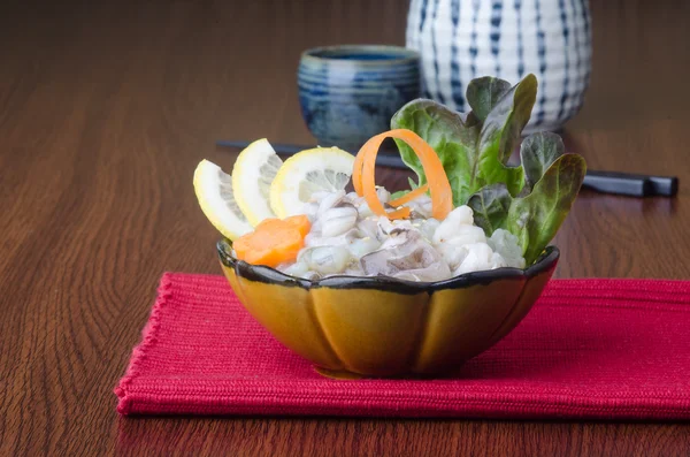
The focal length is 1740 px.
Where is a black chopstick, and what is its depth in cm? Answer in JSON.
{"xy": [589, 182], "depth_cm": 96.0}
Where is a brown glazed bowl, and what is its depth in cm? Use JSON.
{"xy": [388, 314], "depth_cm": 61.1}
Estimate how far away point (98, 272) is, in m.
0.805
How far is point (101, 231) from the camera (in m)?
0.876
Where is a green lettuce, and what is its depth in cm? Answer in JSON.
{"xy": [488, 160], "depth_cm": 69.4}
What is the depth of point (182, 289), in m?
0.741
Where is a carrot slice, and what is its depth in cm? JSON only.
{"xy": [427, 164], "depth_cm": 65.6}
